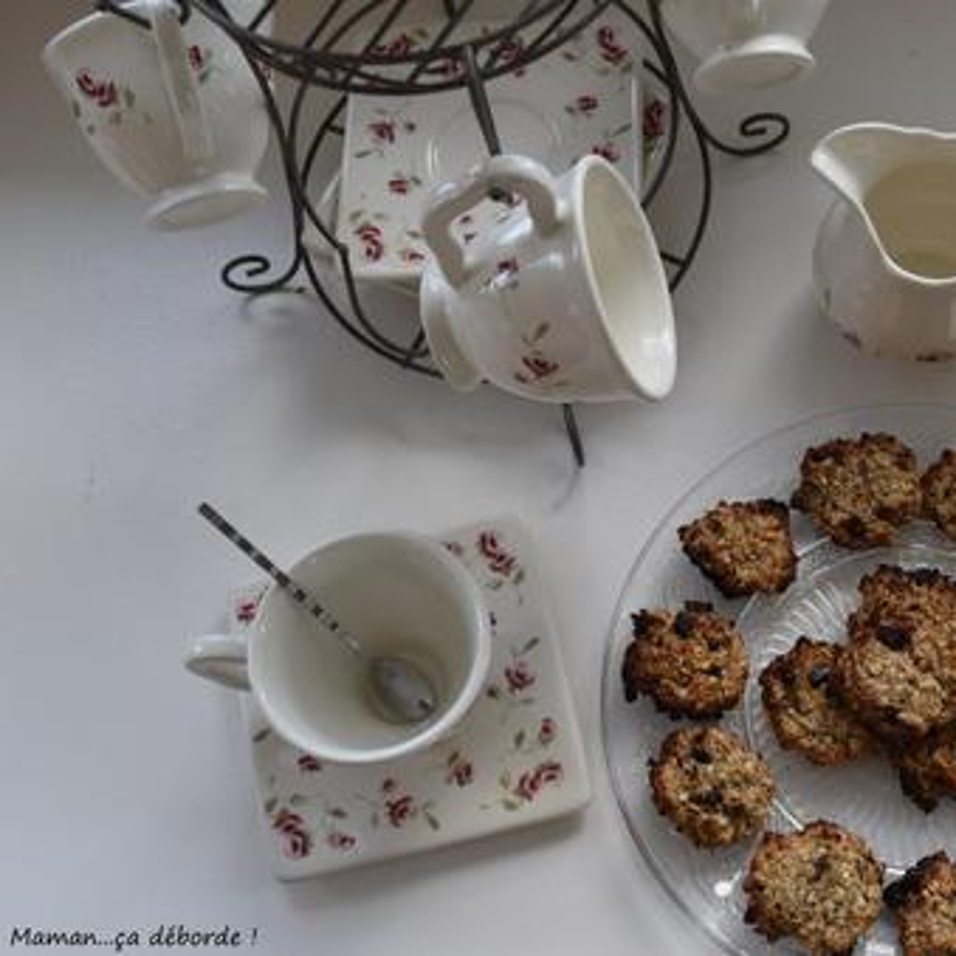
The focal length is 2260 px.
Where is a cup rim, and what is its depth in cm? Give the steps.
Pixel: (593, 286)
Opposite edges: (590, 156), (655, 399)
Apparent size = √((655 - 590)² + (399 - 156)²) = 252 px
Actual size ≈ 8.8 cm
Depth = focal length · actual size / apparent size = 2260 · 8.8 / 252 = 78.9 cm
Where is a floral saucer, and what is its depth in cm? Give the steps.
Pixel: (452, 774)
Opposite edges: (274, 872), (556, 647)
Apparent size = √((556 - 274)² + (872 - 647)²) = 361 px
Actual size ≈ 14.7 cm
Depth = focal length · actual size / apparent size = 2260 · 14.7 / 361 = 92.0 cm
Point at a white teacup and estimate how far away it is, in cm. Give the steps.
Pixel: (384, 621)
Opposite edges: (201, 675), (483, 604)
Apparent size = √((483 - 201)² + (675 - 604)²) = 291 px
Actual size ≈ 11.5 cm
Depth = focal length · actual size / apparent size = 2260 · 11.5 / 291 = 89.3 cm
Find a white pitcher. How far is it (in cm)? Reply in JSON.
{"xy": [946, 246], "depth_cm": 95.4}
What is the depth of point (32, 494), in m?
0.990
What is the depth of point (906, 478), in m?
0.934
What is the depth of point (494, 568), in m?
0.953
